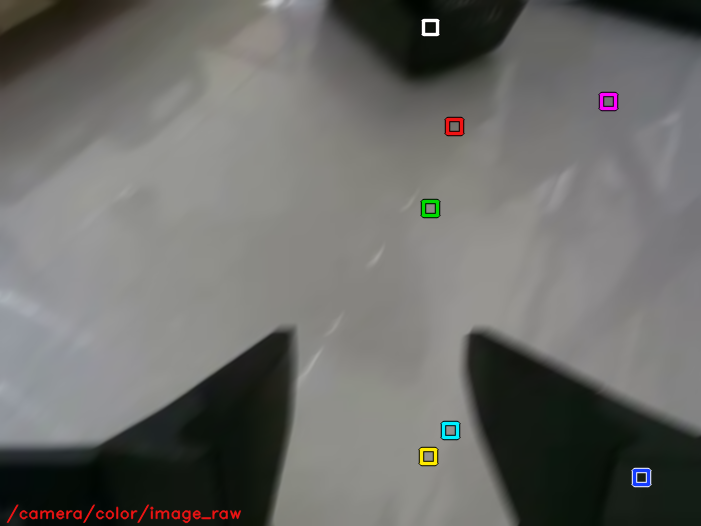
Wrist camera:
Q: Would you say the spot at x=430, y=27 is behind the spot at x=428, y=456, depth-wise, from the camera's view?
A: yes
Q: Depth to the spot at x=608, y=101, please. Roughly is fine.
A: about 36 cm
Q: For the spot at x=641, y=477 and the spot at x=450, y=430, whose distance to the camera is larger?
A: the spot at x=450, y=430
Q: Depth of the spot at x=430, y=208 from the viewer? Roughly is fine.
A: about 29 cm
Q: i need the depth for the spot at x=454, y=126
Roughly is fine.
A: about 34 cm
